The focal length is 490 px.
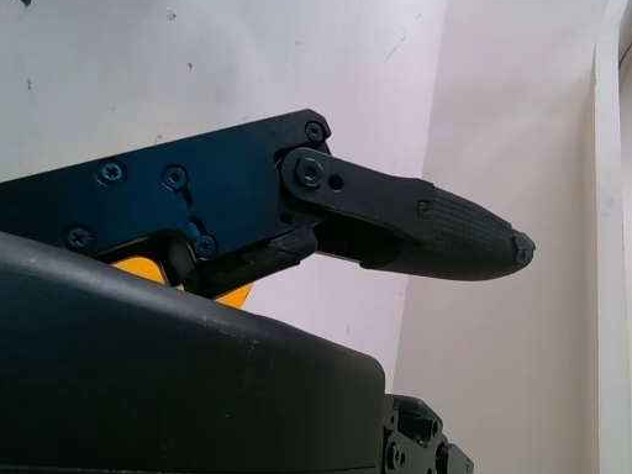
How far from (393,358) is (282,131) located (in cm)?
54.9

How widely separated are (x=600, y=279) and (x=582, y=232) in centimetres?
13.8

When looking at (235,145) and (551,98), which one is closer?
(235,145)

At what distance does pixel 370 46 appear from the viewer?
1.659 ft

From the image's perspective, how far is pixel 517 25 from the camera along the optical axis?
0.798 metres

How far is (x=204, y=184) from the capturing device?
3.32 inches

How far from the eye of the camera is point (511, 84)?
2.524 feet

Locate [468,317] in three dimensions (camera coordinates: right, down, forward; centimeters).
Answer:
(20.6, 10.9, 64.2)

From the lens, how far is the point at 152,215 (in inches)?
3.14

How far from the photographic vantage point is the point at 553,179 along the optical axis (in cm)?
69.0

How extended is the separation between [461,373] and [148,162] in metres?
0.610

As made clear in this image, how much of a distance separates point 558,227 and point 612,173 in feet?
0.364

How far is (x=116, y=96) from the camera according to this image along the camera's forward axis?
0.714 feet

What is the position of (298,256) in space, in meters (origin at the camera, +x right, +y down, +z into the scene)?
(-0.003, 0.004, 0.090)

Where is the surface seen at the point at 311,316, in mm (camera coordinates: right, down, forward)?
(-3, 66, 401)

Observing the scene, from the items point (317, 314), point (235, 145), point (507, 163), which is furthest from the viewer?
point (507, 163)

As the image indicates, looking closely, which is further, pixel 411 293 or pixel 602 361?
pixel 411 293

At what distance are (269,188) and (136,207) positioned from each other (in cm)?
2.3

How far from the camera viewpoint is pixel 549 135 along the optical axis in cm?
72.0

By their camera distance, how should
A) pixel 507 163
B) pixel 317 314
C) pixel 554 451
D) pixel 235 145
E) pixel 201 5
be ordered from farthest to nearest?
pixel 507 163 → pixel 554 451 → pixel 317 314 → pixel 201 5 → pixel 235 145

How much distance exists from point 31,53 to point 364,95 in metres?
0.358

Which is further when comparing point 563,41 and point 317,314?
point 563,41

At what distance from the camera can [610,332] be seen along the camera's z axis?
0.497 metres
